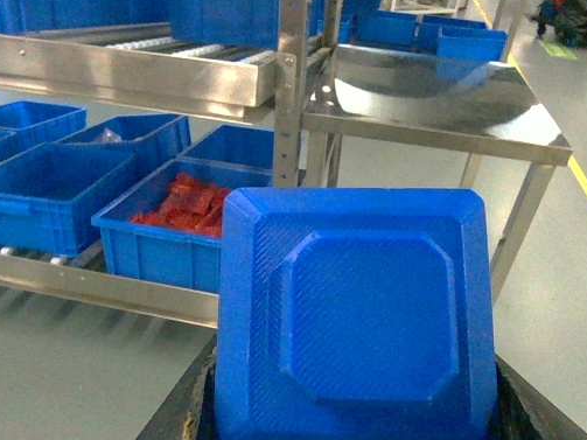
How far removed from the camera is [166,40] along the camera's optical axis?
127.5 cm

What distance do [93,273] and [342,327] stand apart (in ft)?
3.940

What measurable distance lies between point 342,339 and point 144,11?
4.999ft

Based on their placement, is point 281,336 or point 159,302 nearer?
point 281,336

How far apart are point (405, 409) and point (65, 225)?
1267mm

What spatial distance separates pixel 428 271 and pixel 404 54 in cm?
153.0

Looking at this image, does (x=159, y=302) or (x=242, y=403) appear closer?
(x=242, y=403)

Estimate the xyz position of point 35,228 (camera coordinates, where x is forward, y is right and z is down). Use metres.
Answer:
(1.206, -0.659, 0.022)

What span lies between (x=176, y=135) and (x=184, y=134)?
81mm

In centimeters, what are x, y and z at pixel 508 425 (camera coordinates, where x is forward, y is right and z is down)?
(7.1, 3.3, 3.2)

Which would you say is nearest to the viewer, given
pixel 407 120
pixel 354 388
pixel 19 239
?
pixel 354 388

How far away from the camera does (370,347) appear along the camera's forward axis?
0.071m

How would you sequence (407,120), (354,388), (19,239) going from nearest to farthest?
(354,388) < (407,120) < (19,239)

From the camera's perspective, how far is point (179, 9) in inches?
49.55

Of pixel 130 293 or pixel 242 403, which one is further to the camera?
pixel 130 293

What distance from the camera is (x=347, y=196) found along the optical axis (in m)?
0.079

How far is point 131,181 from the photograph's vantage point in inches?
59.48

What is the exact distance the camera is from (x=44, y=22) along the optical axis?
0.998 m

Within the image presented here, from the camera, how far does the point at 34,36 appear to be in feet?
3.015

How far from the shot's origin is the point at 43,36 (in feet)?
3.103

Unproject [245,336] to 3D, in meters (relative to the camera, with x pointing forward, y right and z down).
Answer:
(0.074, -0.008, 0.019)

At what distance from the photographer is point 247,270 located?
7.5 centimetres
